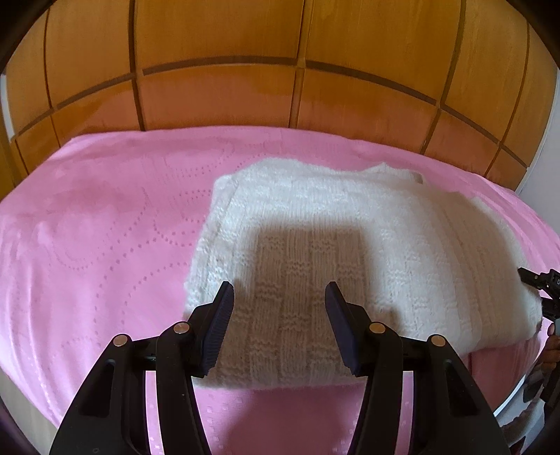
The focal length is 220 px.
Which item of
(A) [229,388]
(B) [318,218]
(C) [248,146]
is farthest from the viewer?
(C) [248,146]

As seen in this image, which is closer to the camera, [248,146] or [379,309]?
[379,309]

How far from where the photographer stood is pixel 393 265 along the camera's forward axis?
0.14 metres

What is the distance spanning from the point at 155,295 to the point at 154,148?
0.30 m

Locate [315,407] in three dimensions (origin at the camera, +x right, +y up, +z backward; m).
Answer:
(0.023, -0.108, -0.099)

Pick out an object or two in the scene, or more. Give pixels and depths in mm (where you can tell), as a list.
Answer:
- folded white knitted garment [350, 245]: 153 mm
- wooden panelled headboard [280, 87]: 391 mm
- pink bedspread [87, 245]

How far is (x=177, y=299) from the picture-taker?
14.4 cm

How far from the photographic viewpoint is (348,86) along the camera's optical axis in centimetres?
38.6

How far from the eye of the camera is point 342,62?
34.3 cm

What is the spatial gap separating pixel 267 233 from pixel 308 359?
9.1 cm

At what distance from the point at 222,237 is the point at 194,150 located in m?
0.24

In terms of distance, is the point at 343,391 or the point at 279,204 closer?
the point at 343,391

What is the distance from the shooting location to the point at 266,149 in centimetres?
33.1

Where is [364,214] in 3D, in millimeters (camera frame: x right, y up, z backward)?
(73, 16, -171)

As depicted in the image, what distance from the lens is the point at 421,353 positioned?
61mm

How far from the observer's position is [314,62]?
1.139 ft

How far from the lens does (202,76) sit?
0.35 m

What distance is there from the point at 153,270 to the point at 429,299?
0.716ft
